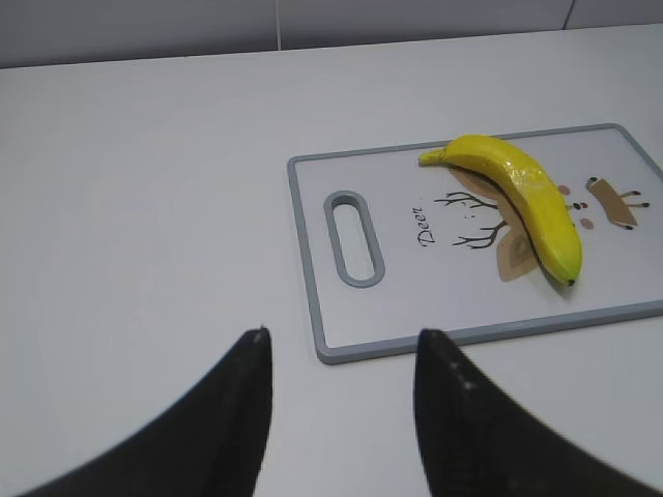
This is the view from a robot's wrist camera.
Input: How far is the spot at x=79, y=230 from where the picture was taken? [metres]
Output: 0.457 m
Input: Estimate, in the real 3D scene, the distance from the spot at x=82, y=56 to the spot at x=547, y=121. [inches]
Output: 22.3 in
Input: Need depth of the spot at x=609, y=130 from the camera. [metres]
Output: 0.534 m
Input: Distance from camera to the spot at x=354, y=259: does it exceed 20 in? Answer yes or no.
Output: No
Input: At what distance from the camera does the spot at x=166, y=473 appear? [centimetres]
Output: 6.5 cm
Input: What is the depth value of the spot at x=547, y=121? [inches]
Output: 21.7 in
